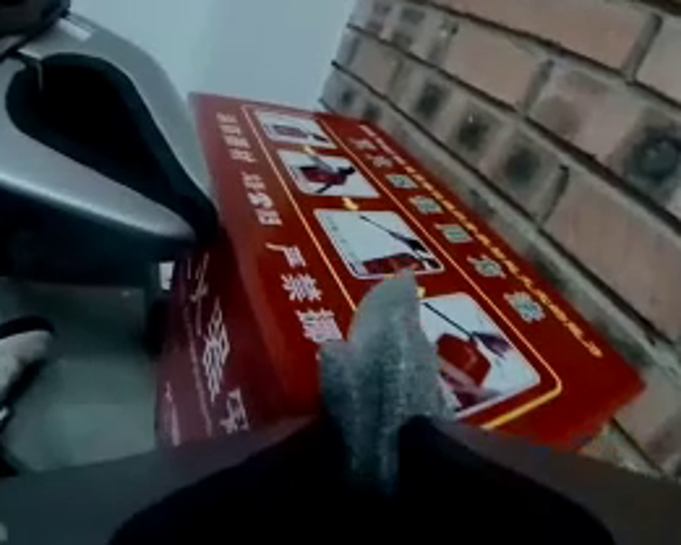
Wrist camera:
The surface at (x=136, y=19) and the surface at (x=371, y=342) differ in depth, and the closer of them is the surface at (x=371, y=342).
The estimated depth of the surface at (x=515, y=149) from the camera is 27.9 cm.
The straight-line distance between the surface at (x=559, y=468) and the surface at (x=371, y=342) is 5.8 cm.
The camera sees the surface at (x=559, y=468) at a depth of 6.6 cm.
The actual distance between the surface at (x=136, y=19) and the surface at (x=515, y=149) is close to 57.6 cm.
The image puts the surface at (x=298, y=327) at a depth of 15.4 cm.
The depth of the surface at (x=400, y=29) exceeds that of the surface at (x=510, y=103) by 12.0 cm.
